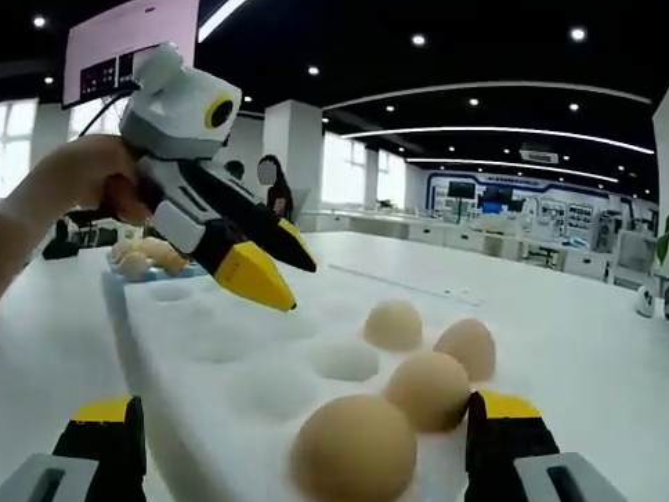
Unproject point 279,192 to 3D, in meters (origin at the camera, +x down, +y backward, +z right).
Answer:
(-0.472, -2.300, -0.435)

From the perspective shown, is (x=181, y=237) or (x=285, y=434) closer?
(x=285, y=434)

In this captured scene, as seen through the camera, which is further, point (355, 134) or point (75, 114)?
point (355, 134)

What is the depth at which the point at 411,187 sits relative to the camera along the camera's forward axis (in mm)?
6228

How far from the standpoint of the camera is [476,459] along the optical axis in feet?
0.22

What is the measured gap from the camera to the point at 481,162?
5885 mm

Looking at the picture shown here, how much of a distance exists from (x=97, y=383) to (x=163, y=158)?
16.0cm

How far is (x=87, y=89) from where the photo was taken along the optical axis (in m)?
0.61

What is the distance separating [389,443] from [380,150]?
6427 millimetres

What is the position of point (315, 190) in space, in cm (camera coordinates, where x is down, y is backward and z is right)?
(-102.6, -484.5, -30.4)

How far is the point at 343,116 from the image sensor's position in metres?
5.28

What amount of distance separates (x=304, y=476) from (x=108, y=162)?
0.21 meters

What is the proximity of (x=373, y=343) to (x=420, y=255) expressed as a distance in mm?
653

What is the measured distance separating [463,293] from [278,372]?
1.217ft

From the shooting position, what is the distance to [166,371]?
12.5 cm

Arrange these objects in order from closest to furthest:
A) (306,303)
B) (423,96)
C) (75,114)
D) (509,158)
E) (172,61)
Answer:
1. (172,61)
2. (306,303)
3. (75,114)
4. (423,96)
5. (509,158)

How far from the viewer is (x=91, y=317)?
0.716 ft

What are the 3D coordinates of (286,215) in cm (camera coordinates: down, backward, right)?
(-29.3, -233.3, -38.3)

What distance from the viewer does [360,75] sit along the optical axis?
3.60 meters

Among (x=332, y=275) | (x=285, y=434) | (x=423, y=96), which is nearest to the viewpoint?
(x=285, y=434)

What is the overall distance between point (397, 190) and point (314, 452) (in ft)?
21.05

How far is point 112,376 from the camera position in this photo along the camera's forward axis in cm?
14.3

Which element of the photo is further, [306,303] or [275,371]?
[306,303]
